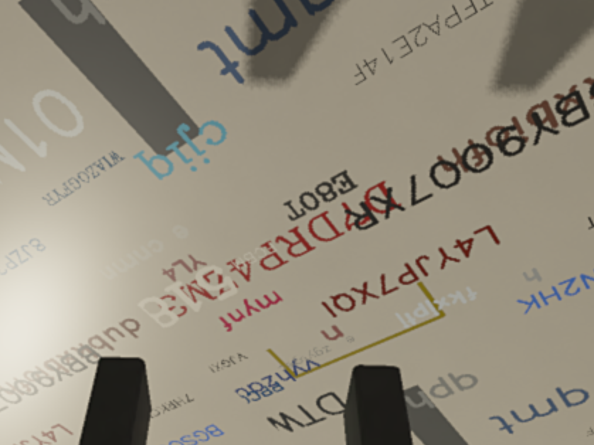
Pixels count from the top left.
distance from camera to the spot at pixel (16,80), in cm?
10.6 centimetres
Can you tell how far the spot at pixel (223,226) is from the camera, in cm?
12.5 centimetres
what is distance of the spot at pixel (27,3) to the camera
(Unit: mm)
99 millimetres
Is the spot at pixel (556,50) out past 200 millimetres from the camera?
No
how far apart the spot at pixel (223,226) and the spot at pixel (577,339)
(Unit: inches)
3.1 inches
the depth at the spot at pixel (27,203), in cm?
12.1 centimetres
